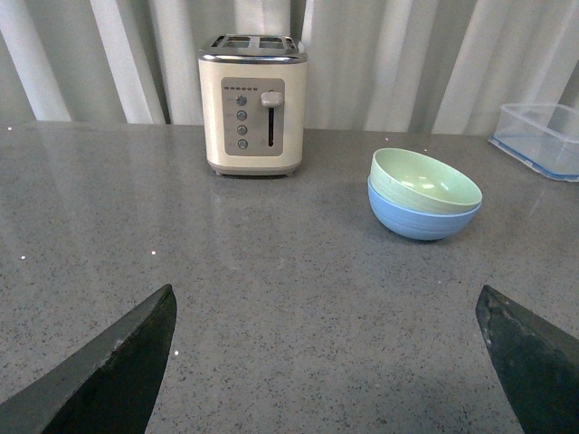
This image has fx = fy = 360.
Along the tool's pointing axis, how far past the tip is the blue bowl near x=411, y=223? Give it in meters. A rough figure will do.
Something like 0.28 m.
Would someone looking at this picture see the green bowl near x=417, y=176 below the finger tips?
No.
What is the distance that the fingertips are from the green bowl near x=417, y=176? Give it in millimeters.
That's about 438 mm.
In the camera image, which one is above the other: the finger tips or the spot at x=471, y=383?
In the camera image, the finger tips are above the spot at x=471, y=383.
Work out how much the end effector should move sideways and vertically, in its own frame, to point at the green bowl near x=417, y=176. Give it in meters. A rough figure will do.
It's 0.17 m to the right and 0.12 m down in the gripper's frame.
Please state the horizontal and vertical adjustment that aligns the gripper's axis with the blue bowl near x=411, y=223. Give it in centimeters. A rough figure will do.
In the gripper's own frame, pointing the fingers straight at the blue bowl near x=411, y=223 calls for a shift of 13 cm to the right and 14 cm down.
